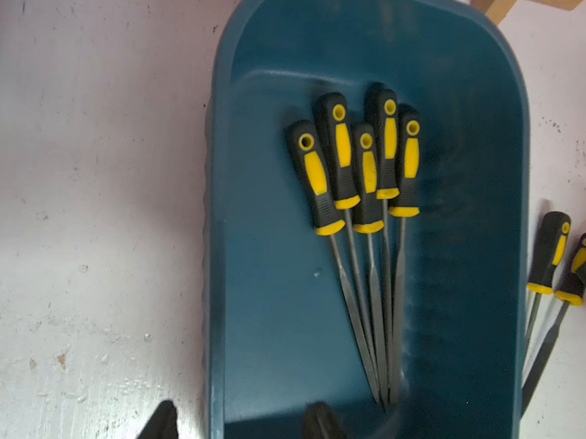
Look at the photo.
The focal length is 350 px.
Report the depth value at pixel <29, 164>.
139 mm

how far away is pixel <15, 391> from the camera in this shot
137 mm

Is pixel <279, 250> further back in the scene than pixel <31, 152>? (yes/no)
Yes

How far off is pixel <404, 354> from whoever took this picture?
240 mm

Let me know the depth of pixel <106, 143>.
154 mm

